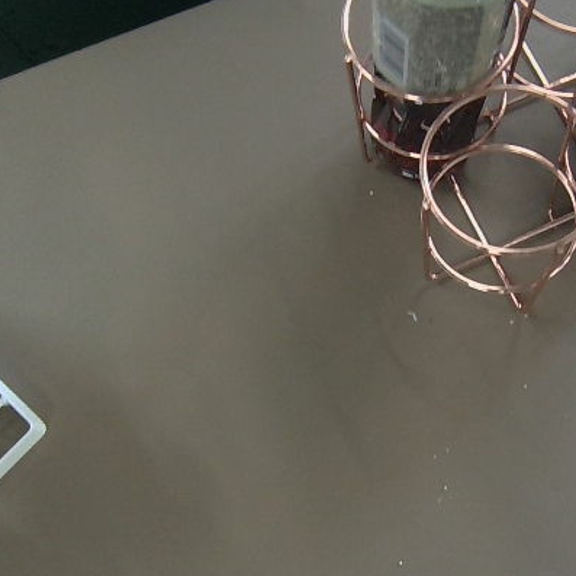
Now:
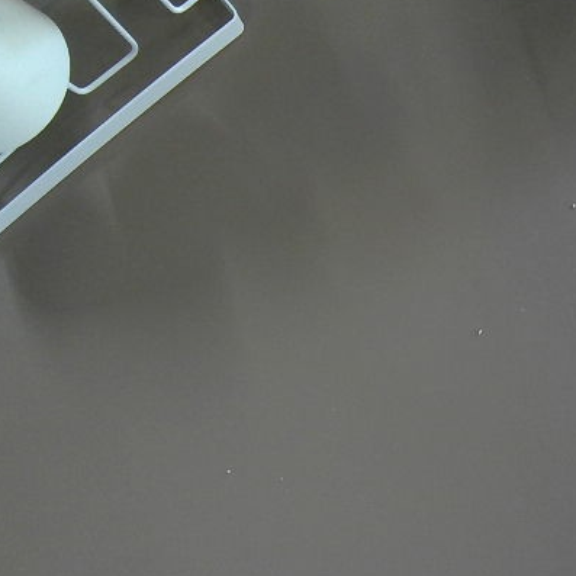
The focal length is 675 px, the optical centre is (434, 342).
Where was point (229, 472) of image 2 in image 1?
out of view
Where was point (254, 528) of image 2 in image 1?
out of view
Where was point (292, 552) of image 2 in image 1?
out of view
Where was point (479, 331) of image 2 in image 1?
out of view
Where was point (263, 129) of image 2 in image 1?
[73, 533]
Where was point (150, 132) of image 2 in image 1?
out of view
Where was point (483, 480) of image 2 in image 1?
out of view
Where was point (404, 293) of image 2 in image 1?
out of view
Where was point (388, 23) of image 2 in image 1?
[192, 402]
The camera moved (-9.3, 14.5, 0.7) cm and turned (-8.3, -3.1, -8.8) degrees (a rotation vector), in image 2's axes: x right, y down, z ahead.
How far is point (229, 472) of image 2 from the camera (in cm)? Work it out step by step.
Same point in image 1: out of view, so can't triangulate
Estimated depth ≈ 38.0 cm
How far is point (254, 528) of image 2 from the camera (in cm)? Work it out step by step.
Same point in image 1: out of view, so can't triangulate
Estimated depth ≈ 37.8 cm
